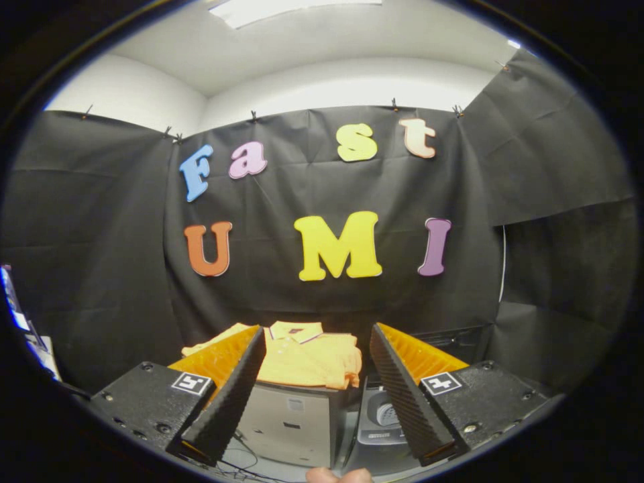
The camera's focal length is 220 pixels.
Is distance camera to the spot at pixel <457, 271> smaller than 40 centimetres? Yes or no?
no

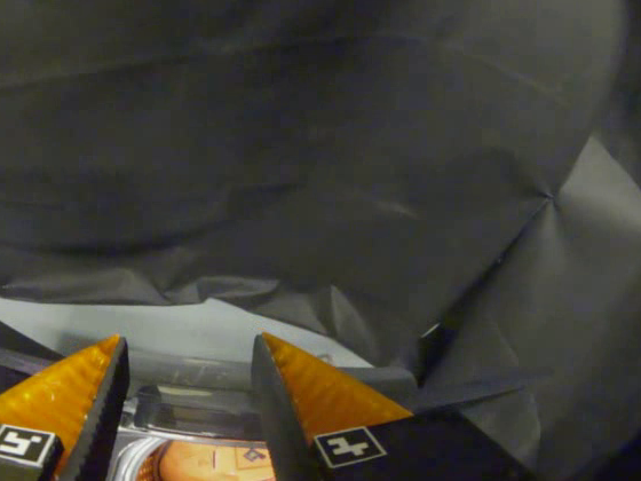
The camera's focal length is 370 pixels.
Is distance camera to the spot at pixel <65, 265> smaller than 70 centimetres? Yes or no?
no

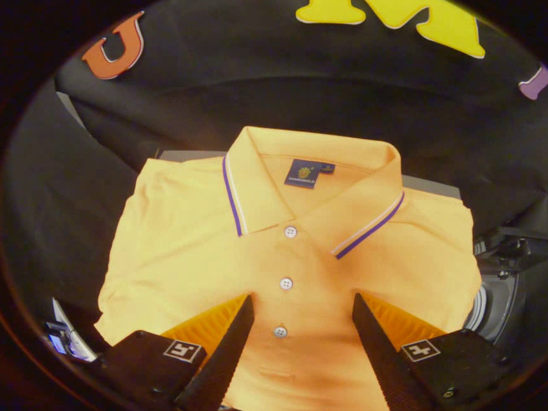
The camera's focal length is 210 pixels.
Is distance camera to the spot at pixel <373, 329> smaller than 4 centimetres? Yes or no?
no

